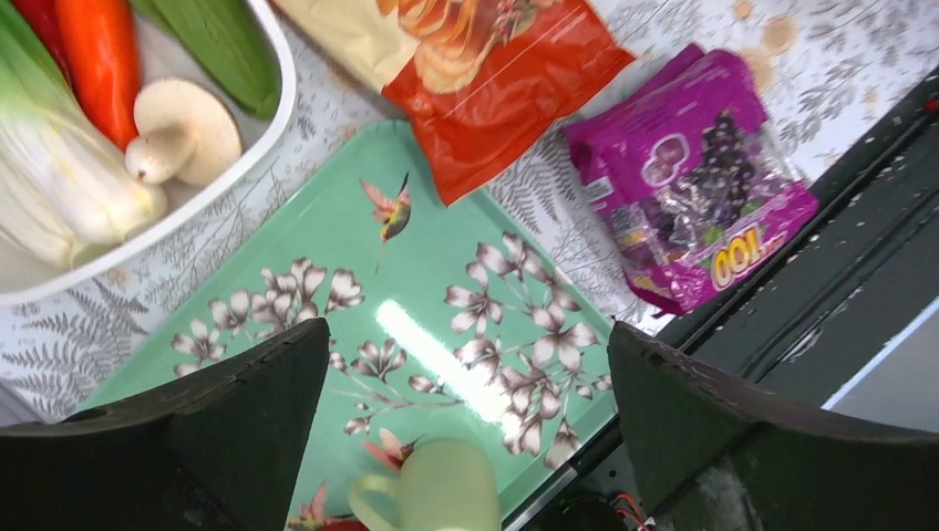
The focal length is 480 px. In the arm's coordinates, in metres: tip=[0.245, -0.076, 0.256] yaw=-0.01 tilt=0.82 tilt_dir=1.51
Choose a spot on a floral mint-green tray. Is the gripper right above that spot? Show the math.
Floral mint-green tray: at (467, 358)
Spot straight below the gripper: (453, 278)
Offset right in the image ≈ 0.012 m
Offset up in the image ≈ -0.067 m
Image right, in the arm's axes = (cos(yaw), sin(yaw)) = (cos(-0.01), sin(-0.01)) = (1.000, -0.010)
Image up, in the arm's axes = (-sin(yaw), cos(yaw)) = (0.010, 1.000)
Move = offset right × image right + offset up × image up = 0.012 × (1.000, -0.010) + (-0.067) × (0.010, 1.000) = (0.011, -0.067) m
New position = tip + move = (0.245, -0.076) + (0.011, -0.067) = (0.256, -0.143) m
Distance to move = √(0.011² + (-0.067)²) = 0.068 m
Lined up (within 0.02 m)? 0.068 ≥ 0.02, so no
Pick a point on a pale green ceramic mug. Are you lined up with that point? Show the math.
Pale green ceramic mug: at (444, 492)
Spot straight below the gripper: (453, 278)
Offset right in the image ≈ -0.008 m
Offset up in the image ≈ -0.147 m
Image right, in the arm's axes = (cos(yaw), sin(yaw)) = (cos(-0.01), sin(-0.01)) = (1.000, -0.010)
Image up, in the arm's axes = (-sin(yaw), cos(yaw)) = (0.010, 1.000)
Move = offset right × image right + offset up × image up = -0.008 × (1.000, -0.010) + (-0.147) × (0.010, 1.000) = (-0.009, -0.147) m
New position = tip + move = (0.245, -0.076) + (-0.009, -0.147) = (0.236, -0.223) m
Distance to move = √((-0.009)² + (-0.147)²) = 0.147 m
Lined up (within 0.02 m)? 0.147 ≥ 0.02, so no
